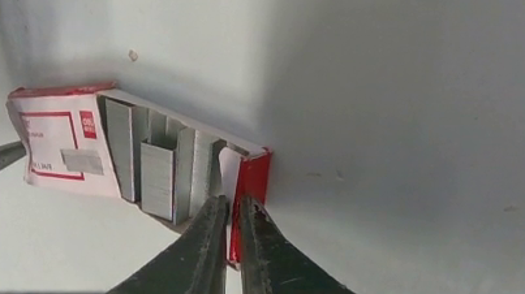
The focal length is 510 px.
How long is a straight line from the fingertips to the tray at pixel <253, 186>? In cm, please. No need to be exact. Digits only.
1
